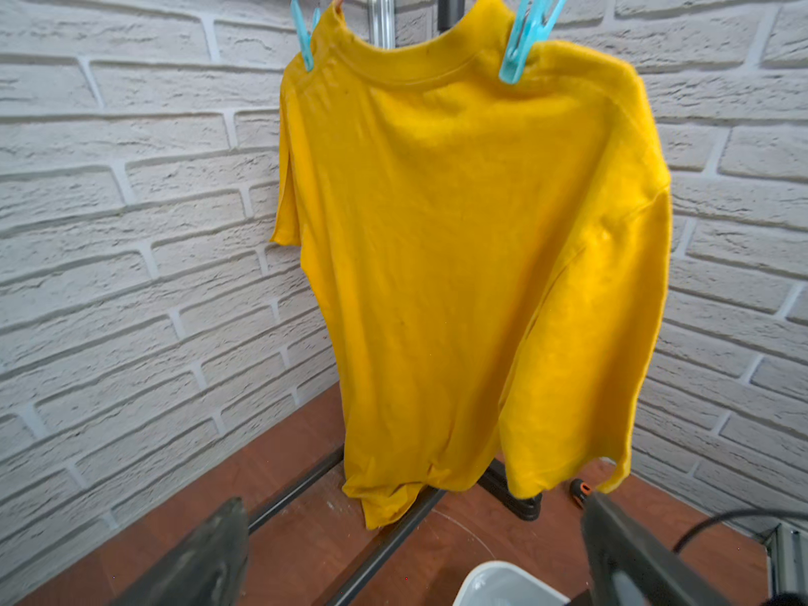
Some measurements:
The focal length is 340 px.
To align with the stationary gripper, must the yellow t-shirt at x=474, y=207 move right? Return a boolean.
false

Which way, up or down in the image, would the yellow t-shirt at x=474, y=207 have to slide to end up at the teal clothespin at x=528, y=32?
up

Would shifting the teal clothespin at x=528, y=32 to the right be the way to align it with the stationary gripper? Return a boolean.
false

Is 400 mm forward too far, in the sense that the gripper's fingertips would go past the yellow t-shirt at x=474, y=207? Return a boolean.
true

